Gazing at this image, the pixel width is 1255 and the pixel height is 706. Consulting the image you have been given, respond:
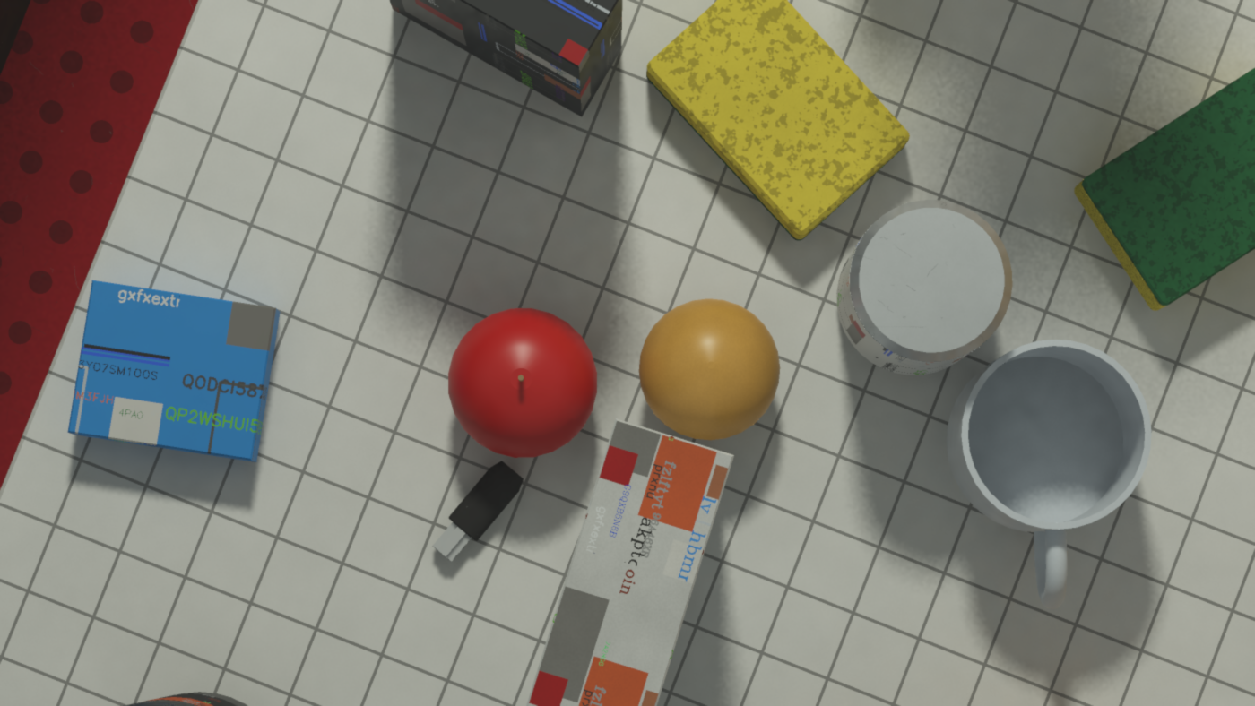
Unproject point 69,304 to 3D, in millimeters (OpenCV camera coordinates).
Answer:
(-382, -33, 2686)

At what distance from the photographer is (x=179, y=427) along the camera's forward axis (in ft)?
6.074

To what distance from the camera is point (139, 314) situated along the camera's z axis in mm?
1855

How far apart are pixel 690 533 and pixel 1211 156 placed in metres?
0.356

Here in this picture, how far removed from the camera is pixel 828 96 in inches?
73.19

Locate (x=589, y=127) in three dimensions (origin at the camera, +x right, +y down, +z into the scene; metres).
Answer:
(-0.018, -0.109, 1.889)

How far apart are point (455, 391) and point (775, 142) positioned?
19.3 centimetres

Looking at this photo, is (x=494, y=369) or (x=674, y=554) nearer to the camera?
(x=674, y=554)

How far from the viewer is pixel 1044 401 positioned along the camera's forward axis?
73.91 inches

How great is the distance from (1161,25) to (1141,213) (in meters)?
0.104

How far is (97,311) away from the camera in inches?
73.01

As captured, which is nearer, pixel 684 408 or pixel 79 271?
pixel 684 408

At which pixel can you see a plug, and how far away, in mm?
(479, 509), 1864 mm

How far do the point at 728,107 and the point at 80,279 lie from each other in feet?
3.059

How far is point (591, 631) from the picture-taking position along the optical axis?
1659mm

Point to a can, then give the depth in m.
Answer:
[924,288], 1.774 m

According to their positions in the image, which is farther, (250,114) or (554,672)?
(250,114)

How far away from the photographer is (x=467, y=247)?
188.5cm

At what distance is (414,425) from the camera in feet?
6.166
